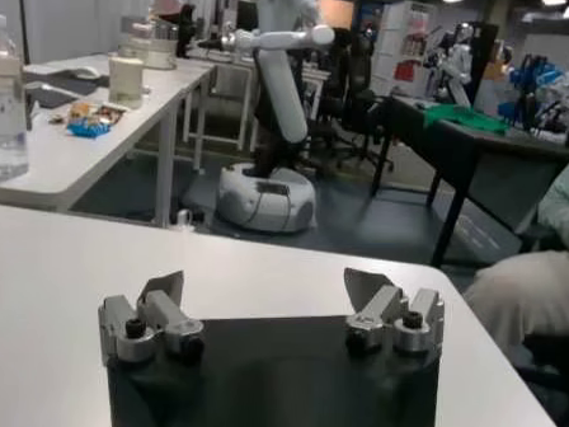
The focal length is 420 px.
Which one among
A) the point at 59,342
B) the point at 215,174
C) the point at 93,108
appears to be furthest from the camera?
the point at 215,174

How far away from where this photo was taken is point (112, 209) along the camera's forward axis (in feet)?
7.868

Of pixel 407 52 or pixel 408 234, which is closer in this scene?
pixel 408 234

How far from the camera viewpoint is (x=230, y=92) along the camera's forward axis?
4920 mm

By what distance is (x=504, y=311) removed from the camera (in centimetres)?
112.7

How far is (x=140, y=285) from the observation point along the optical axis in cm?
47.7

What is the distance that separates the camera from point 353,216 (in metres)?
2.911

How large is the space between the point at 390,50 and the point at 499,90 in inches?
196.32

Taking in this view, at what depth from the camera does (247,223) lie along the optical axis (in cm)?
228.9

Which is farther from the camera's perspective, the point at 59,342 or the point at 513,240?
the point at 513,240

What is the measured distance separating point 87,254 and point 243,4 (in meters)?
4.391

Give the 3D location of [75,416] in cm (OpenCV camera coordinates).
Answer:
(-16.0, 15.5, 31.5)

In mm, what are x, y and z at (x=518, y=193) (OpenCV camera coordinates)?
(1262, -106, 2288)

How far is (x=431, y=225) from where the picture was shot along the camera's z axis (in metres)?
3.001

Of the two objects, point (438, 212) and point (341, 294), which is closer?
point (341, 294)

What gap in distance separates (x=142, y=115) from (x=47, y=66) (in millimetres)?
769

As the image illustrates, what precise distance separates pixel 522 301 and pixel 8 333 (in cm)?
115.8

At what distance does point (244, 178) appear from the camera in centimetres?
236.5

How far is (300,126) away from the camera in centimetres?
224.4

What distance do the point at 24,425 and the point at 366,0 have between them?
7.741 meters

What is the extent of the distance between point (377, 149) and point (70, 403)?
4110 mm

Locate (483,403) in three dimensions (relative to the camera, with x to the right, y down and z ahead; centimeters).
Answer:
(19.3, 18.5, 41.0)

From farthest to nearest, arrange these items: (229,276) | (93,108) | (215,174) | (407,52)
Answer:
(407,52), (215,174), (93,108), (229,276)
